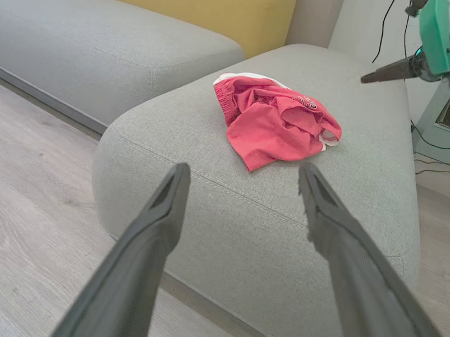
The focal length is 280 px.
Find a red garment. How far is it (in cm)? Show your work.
Location: (284, 127)
Opposite edges: (228, 126), (317, 101)
Apparent span = √((317 - 228)² + (126 - 101)²) = 92 px
Physical span ≈ 14.8 cm
Depth = focal length · physical span / apparent span = 280 · 14.8 / 92 = 45.0 cm
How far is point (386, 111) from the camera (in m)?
0.703
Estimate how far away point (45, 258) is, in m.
0.580
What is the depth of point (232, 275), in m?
0.408
